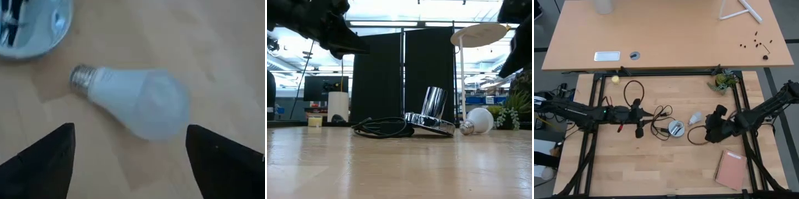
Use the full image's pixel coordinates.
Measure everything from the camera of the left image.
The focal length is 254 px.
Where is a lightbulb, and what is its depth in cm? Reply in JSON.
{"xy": [132, 102], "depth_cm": 19.7}
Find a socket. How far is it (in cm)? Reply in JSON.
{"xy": [15, 2], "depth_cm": 21.0}
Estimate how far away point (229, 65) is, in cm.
27.7
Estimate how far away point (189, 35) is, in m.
0.280
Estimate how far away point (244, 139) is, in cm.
24.9
